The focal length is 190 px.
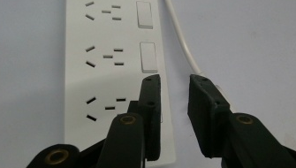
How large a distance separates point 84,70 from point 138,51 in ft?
0.16

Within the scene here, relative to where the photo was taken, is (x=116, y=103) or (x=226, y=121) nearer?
(x=226, y=121)

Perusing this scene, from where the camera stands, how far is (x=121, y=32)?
17.5cm

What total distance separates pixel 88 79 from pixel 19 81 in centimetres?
6.2

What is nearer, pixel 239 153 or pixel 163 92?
pixel 239 153

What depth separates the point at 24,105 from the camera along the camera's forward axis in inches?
6.46

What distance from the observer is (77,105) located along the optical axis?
15.0 centimetres

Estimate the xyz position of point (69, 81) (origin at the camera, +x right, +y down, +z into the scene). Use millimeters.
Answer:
(-61, -2, 154)

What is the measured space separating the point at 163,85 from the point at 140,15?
70 mm

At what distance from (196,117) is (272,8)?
262mm

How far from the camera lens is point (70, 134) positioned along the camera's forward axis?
144 millimetres

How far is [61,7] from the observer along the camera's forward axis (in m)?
0.19

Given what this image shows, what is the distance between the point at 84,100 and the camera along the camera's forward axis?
15.2 centimetres

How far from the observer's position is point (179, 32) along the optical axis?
0.644 feet

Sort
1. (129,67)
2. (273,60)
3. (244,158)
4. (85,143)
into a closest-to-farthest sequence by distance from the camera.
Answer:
(244,158) < (85,143) < (129,67) < (273,60)

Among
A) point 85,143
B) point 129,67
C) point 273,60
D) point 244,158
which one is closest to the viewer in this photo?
point 244,158

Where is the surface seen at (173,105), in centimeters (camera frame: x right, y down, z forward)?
(2.6, 2.2, 19.2)

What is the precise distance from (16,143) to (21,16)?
4.42 inches

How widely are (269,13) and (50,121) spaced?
299mm

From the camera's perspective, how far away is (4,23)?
0.18 meters

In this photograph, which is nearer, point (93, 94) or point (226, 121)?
point (226, 121)

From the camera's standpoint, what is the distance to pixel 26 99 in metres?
0.17

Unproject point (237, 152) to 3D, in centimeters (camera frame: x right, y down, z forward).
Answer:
(3.1, 2.3, 6.3)
